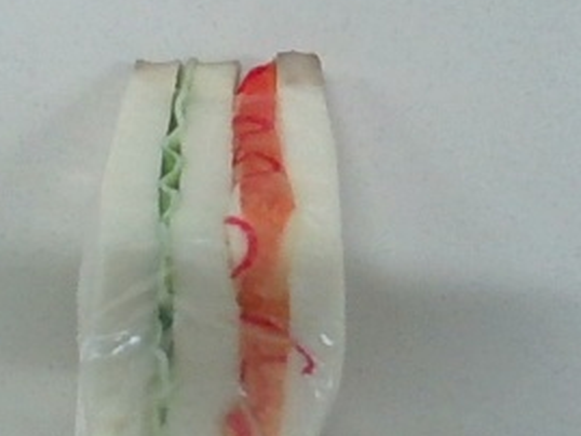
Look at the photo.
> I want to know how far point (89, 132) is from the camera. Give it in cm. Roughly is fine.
21 cm
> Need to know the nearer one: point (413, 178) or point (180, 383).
point (180, 383)
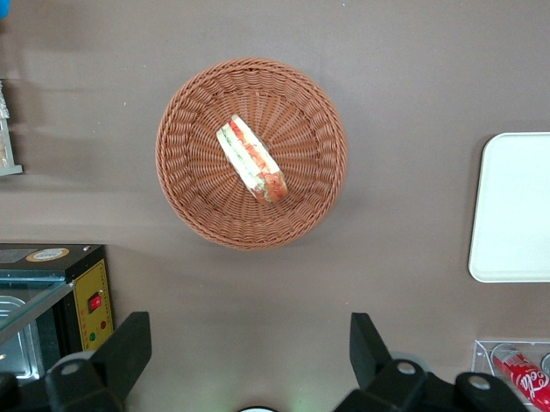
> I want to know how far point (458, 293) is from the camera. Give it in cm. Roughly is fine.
62 cm
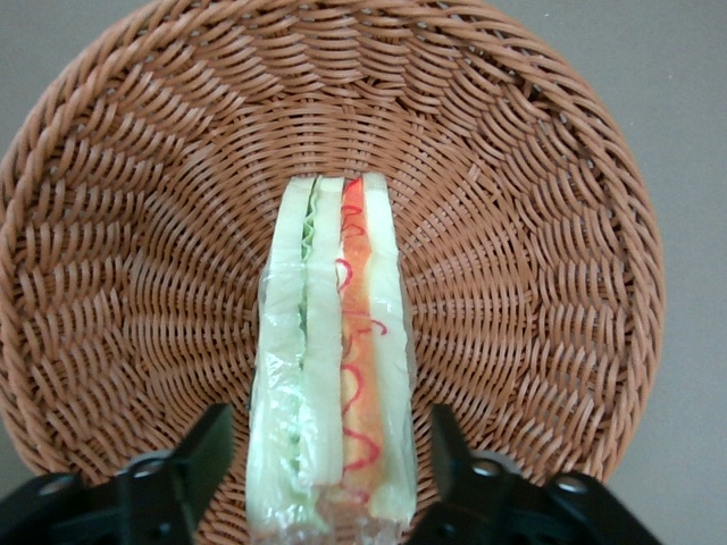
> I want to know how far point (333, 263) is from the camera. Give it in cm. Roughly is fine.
17 cm
